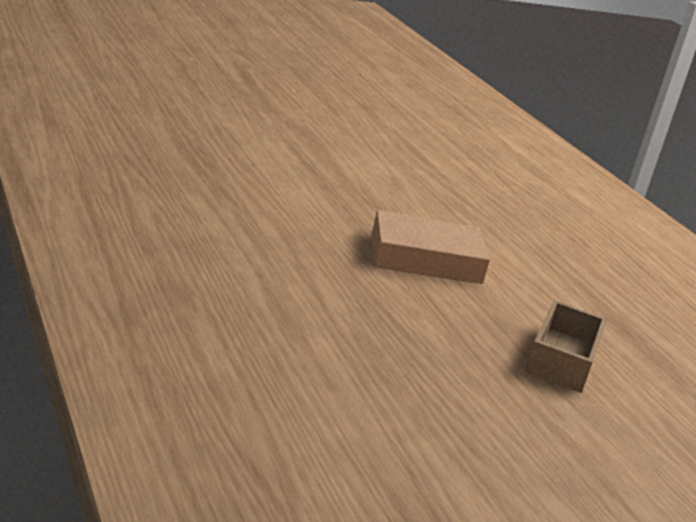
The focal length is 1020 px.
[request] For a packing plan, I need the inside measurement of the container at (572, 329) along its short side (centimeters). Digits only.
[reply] 4.6
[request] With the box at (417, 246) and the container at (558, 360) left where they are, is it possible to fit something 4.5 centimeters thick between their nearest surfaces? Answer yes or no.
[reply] yes
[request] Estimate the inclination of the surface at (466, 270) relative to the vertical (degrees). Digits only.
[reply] 0
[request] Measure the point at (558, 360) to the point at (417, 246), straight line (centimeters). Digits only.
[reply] 20.8
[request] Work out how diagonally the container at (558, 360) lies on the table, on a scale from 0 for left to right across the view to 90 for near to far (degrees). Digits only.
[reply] 68
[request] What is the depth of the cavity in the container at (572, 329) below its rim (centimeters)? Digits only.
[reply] 2.9
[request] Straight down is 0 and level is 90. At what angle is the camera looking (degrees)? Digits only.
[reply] 63
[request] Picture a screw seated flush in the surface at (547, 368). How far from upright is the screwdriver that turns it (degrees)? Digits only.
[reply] 90
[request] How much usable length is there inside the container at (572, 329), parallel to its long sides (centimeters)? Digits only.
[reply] 8.5
